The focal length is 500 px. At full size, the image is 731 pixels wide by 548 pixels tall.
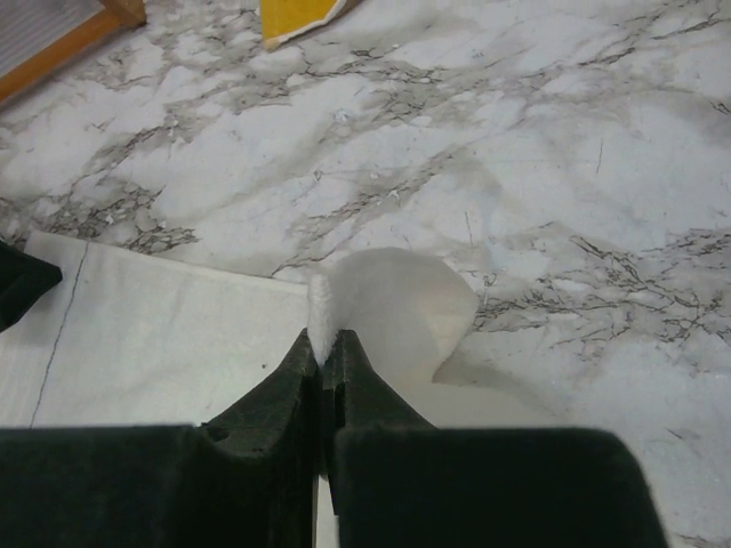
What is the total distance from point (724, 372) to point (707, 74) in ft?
0.53

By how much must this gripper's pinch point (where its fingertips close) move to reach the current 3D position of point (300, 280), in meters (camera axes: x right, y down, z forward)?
(-0.033, -0.015, 0.185)

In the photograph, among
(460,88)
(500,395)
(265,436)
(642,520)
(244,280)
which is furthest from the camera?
(244,280)

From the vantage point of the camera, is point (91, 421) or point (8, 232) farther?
point (8, 232)

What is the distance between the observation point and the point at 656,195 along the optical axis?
27.5 cm

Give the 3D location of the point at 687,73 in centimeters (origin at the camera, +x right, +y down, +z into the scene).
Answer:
(18.0, -11.3, 28.1)

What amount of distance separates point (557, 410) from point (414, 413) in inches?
8.64

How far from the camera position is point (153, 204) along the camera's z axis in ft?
1.26

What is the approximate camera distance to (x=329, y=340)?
13.1 centimetres

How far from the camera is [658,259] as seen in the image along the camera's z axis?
0.884 feet

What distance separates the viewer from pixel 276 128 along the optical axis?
360 mm

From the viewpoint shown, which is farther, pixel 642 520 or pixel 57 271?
pixel 57 271

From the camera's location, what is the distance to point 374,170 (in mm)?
330

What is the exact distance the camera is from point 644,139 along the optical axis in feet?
0.92

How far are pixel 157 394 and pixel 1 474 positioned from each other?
355 mm

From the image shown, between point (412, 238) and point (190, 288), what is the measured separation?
16.9 centimetres

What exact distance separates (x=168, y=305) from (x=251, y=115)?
155mm

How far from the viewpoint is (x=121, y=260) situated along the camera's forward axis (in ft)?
1.26

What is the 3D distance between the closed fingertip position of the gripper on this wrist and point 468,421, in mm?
166

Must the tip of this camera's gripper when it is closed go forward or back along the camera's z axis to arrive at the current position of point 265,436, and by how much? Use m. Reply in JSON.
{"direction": "back", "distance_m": 0.078}

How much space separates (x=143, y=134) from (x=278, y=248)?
0.545 ft

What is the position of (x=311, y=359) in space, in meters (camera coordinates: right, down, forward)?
(-0.013, 0.020, 0.114)

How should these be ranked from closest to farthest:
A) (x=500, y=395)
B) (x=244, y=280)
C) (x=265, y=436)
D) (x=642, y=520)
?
(x=642, y=520)
(x=265, y=436)
(x=500, y=395)
(x=244, y=280)

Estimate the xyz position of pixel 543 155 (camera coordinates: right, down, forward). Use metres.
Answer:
(0.106, -0.070, 0.298)

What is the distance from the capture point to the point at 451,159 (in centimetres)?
31.5

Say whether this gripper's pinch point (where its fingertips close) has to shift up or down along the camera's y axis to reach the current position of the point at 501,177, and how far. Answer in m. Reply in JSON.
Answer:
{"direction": "up", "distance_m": 0.078}
